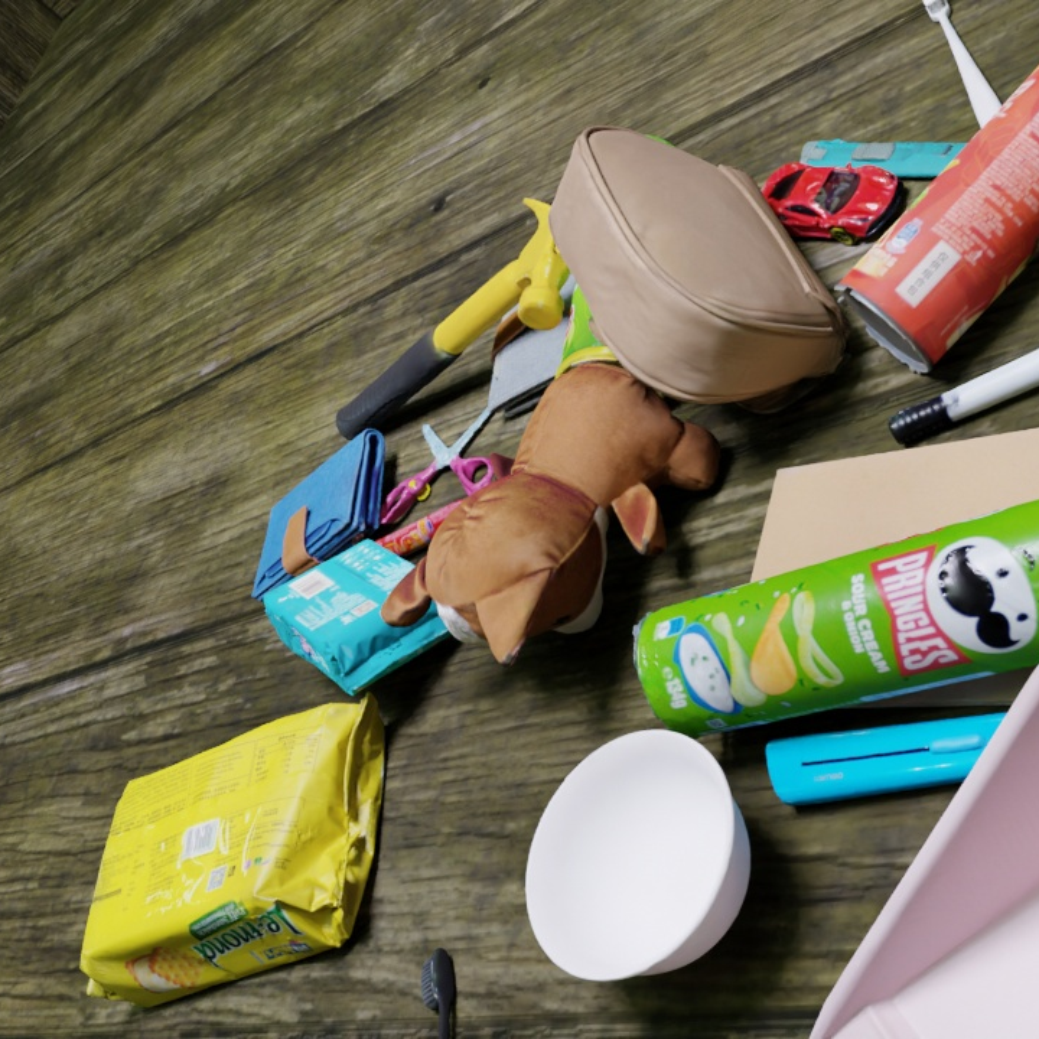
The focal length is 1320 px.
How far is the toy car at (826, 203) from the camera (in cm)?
83.4
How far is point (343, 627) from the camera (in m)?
0.866
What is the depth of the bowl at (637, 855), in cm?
62.2
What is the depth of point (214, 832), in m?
0.831
